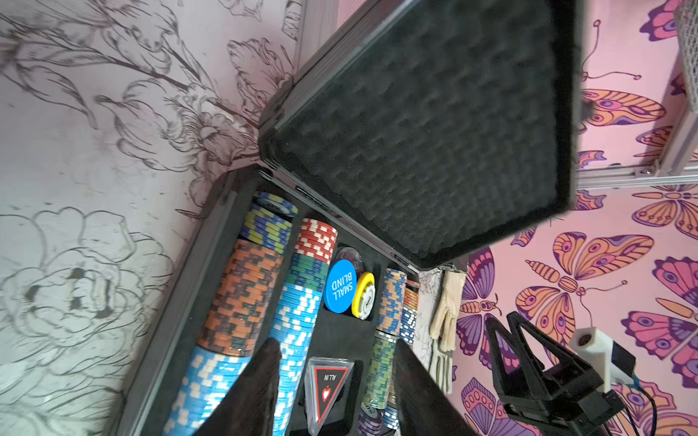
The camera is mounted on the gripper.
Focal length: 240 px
How far must the arm move sideways so the gripper is aligned with the wide black case at [408, 121]?
A. right: 6.1 cm
B. left: 6.1 cm
A
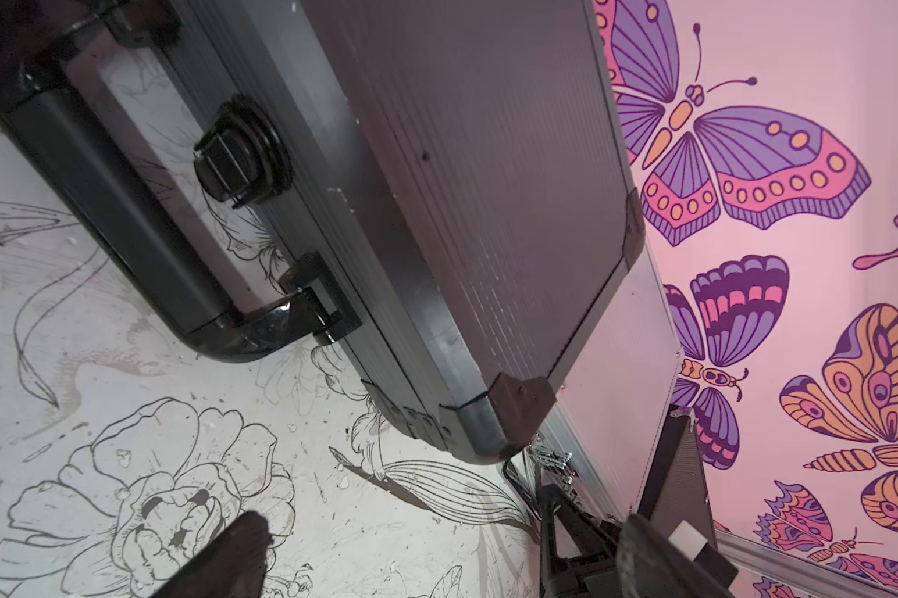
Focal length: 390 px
How far must the arm move sideways so the gripper is aligned with the handle at [34, 26]?
A. right: 13.1 cm
B. left: 13.1 cm
B
